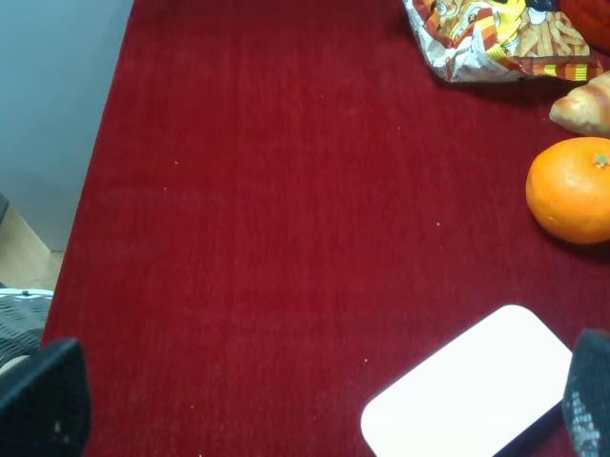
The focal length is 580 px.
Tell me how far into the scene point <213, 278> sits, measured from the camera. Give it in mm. Approximately 404 millimetres.
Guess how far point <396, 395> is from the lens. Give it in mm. Approximately 333 millimetres.
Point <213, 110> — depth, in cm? Approximately 48.8 centimetres.
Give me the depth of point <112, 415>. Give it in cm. Approximately 35.6 centimetres.
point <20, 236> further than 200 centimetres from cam No.
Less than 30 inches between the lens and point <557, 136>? Yes.
